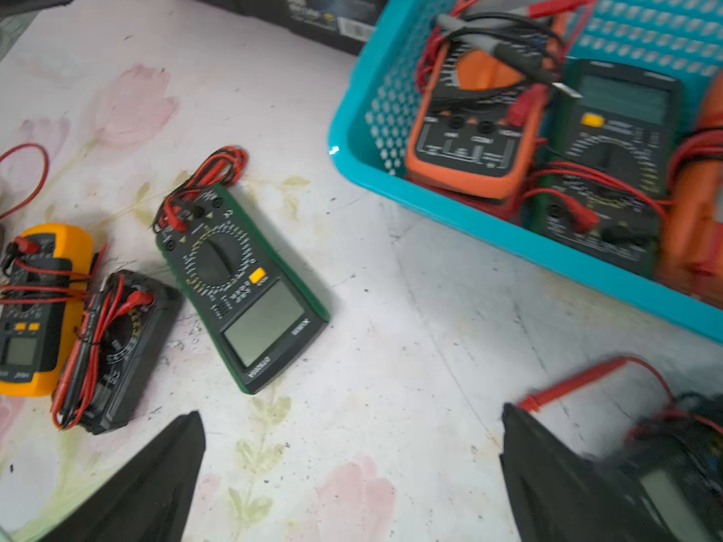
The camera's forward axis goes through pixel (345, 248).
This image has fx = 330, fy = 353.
Question: Estimate the position of the leads with respect to the gripper's fingertips: three numbers x, y, z in centimeters, camera axes x right, y down, z forward.
Answer: (-14.5, -12.2, 24.2)

Question: Give the green multimeter's coordinates in the camera frame, in centimeters, with axes x right, y down, z forward.
Answer: (-8.7, 3.4, 27.9)

